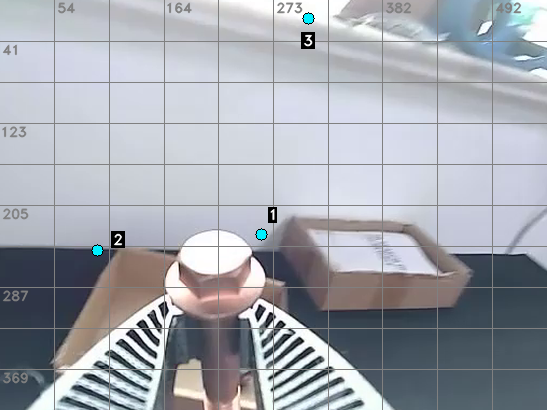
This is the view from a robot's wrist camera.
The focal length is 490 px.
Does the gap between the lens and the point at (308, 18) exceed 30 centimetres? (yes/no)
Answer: yes
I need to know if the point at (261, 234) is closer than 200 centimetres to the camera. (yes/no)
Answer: yes
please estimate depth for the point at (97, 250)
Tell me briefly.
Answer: 64.3 centimetres or so.
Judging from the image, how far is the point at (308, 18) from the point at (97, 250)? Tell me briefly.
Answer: approx 39.7 centimetres
